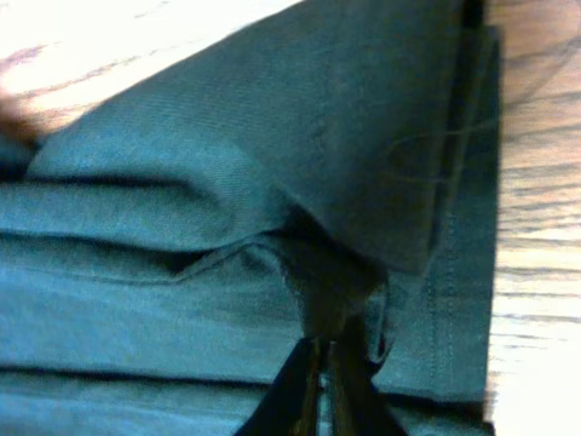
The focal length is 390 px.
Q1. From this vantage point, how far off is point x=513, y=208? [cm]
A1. Roughly 9.9 centimetres from the viewpoint.

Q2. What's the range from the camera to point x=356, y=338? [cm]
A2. Point x=356, y=338 sits about 12.6 centimetres away.

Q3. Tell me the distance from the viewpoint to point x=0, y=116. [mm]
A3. 129 millimetres, roughly.

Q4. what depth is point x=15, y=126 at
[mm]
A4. 129 millimetres or so.

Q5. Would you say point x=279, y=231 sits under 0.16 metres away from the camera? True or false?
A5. true

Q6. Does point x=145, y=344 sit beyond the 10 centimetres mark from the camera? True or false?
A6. true

